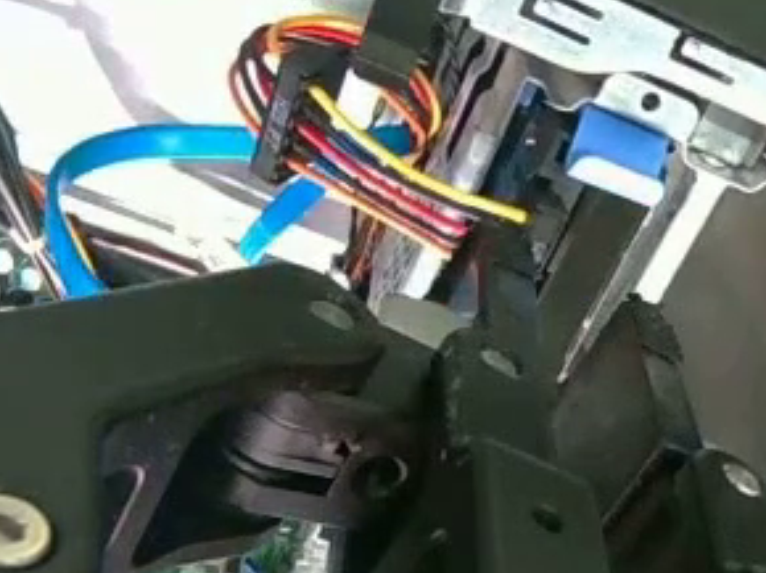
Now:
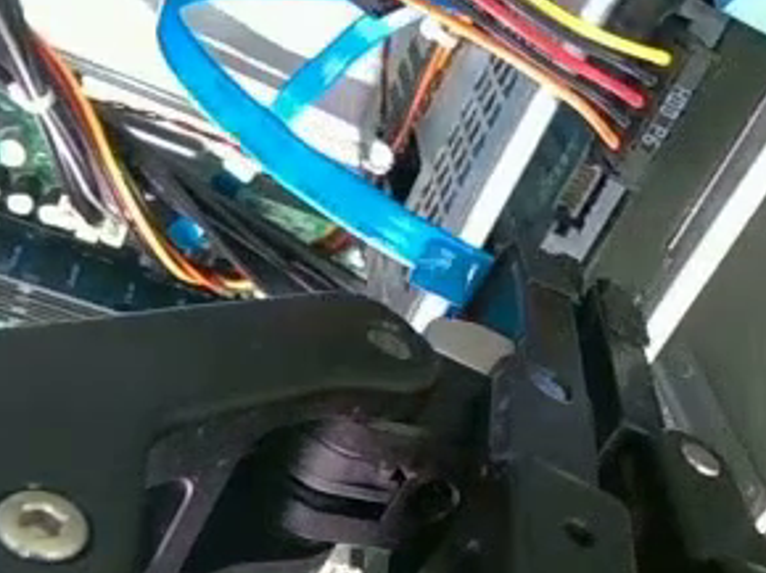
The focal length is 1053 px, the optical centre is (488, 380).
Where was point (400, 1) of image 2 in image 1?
[294, 171]
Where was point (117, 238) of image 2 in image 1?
hidden
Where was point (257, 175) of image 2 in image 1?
hidden
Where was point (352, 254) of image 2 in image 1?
hidden
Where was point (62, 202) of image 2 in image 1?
hidden
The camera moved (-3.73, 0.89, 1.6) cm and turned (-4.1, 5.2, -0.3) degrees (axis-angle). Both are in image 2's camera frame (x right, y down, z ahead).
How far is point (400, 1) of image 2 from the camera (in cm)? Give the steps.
Match in image 1: (294, 171)
Lens distortion: small
Without the rotation = (294, 171) rotated by (4.1, -5.2, 0.3) degrees = (190, 85)
Parallax in x = 190 − 400 = -210 px
Pixels from centre = 190 − 488 = -298 px
Depth = (focal length × move right − pixels from centre × move ahead) / parallax = (1053 × (-3.73) − (-298) × 1.6) / (-210) = (-3927.69 − (-476.8)) / (-210) = -3450.89 / (-210) = 16.4 cm
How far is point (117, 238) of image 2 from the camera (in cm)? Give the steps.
Match in image 1: hidden, so can't triangulate
Estimated depth ≈ 29.5 cm
